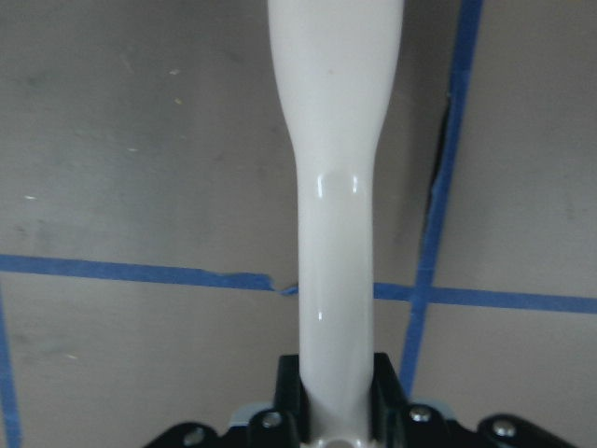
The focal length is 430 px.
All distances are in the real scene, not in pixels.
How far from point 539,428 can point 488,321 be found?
15.1 cm

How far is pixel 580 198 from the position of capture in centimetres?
22.5

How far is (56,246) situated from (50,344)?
62 mm

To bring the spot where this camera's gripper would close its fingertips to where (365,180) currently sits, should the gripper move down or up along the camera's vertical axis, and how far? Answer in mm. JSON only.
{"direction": "up", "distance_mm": 72}

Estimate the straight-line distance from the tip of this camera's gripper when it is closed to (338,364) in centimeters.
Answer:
2.7

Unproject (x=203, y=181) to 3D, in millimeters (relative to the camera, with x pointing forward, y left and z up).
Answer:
(219, 48, 22)

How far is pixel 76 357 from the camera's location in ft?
0.822

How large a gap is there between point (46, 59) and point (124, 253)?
0.100 metres

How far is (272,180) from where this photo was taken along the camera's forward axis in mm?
219

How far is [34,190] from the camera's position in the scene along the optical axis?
219mm

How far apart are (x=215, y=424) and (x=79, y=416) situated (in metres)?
0.083

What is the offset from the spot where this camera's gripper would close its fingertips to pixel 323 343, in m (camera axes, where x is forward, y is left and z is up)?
(-0.023, 0.005, 0.020)

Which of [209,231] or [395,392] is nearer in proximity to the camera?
[395,392]

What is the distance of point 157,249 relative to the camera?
230 millimetres

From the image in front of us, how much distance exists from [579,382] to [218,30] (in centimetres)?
28.5

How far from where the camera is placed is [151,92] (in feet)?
0.672

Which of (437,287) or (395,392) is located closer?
(395,392)

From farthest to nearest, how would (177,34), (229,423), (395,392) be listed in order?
(229,423) > (177,34) > (395,392)

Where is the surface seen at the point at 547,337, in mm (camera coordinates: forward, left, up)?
(252, -144, -65)

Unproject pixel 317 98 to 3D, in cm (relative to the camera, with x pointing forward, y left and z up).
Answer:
(13.4, -0.6, 3.9)

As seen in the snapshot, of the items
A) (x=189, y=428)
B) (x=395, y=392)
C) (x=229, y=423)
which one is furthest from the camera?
(x=229, y=423)

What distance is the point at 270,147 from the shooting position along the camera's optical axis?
0.214 meters

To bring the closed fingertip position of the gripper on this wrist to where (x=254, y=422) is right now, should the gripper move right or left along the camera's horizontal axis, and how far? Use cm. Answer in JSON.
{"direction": "left", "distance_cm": 2.4}

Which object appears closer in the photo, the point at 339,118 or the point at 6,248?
the point at 339,118

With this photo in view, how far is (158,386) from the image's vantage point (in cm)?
25.8

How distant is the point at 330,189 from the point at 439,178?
10.4 cm

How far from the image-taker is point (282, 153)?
0.705ft
